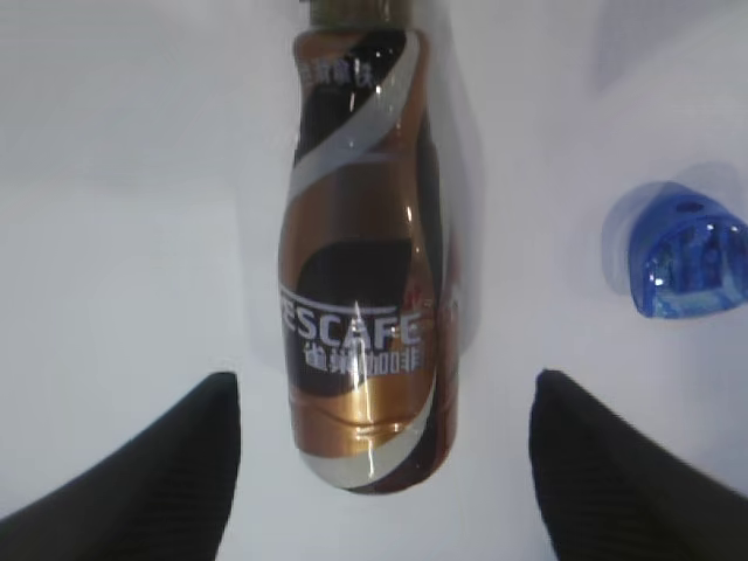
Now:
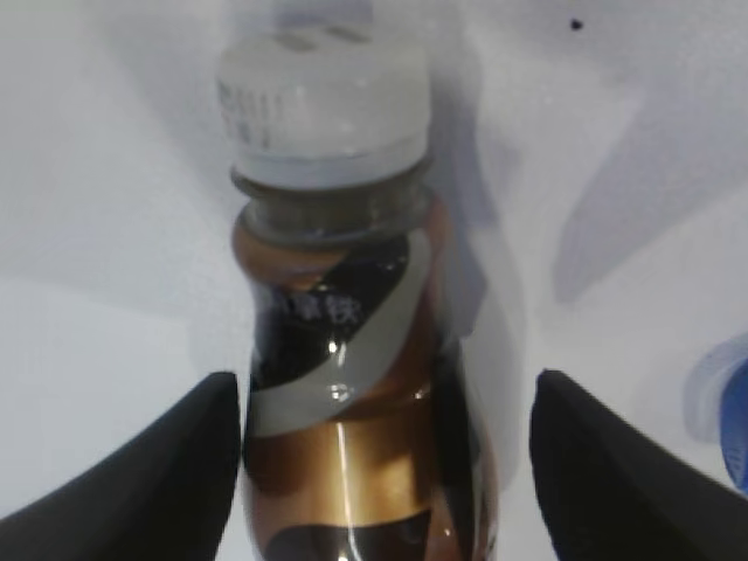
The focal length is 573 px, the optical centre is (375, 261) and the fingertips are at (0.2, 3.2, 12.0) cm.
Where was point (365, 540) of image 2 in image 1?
[368, 254]
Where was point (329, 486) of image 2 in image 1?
[347, 212]
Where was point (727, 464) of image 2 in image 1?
[634, 299]
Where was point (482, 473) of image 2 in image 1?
[449, 237]
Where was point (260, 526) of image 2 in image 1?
[295, 259]
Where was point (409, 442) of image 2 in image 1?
[401, 184]
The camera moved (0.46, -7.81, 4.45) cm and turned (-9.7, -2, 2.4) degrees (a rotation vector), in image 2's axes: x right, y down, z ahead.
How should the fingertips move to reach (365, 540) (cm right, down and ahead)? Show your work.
In image 1: (368, 254)
Lens distortion: small
Corrected for the turn = (368, 254) rotated by (9.7, 2, -2.4) degrees = (386, 156)
Disparity in y = 156 − 540 = -384 px
Pixels from centre = 156 − 261 = -105 px
Depth = (focal length × move down − pixels from centre × move ahead) ÷ disparity = (573 × (-7.81) − (-105) × 4.45) ÷ (-384) = (-4475.13 − (-467.25)) ÷ (-384) = -4007.88 ÷ (-384) = 10.4 cm
Right of the camera = (x − centre x) × depth ÷ focal length = (365 − 375) × 10.4 ÷ 573 = -0.2 cm
Down from the camera = (y − centre y) × depth ÷ focal length = (540 − 261) × 10.4 ÷ 573 = 5.1 cm
Offset = (right, down, depth) − fingertips = (-0.2, 5.1, 10.4) − (0.2, 3.2, 12.0) = (-0.4, 1.9, -1.6) cm
Would the fingertips close on that exact spot? maybe
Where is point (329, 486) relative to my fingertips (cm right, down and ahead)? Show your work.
In image 1: (347, 212)
Lens distortion: small
Corrected for the turn = (347, 212) rotated by (9.7, 2, -2.4) degrees = (362, 113)
Disparity in y = 113 − 486 = -373 px
Pixels from centre = 113 − 261 = -148 px
Depth = (focal length × move down − pixels from centre × move ahead) ÷ disparity = (573 × (-7.81) − (-148) × 4.45) ÷ (-373) = (-4475.13 − (-658.6)) ÷ (-373) = -3816.53 ÷ (-373) = 10.2 cm
Right of the camera = (x − centre x) × depth ÷ focal length = (329 − 375) × 10.2 ÷ 573 = -0.8 cm
Down from the camera = (y − centre y) × depth ÷ focal length = (486 − 261) × 10.2 ÷ 573 = 4.0 cm
Offset = (right, down, depth) − fingertips = (-0.8, 4.0, 10.2) − (0.2, 3.2, 12.0) = (-1.0, 0.8, -1.8) cm
Would the fingertips close on that exact spot? yes
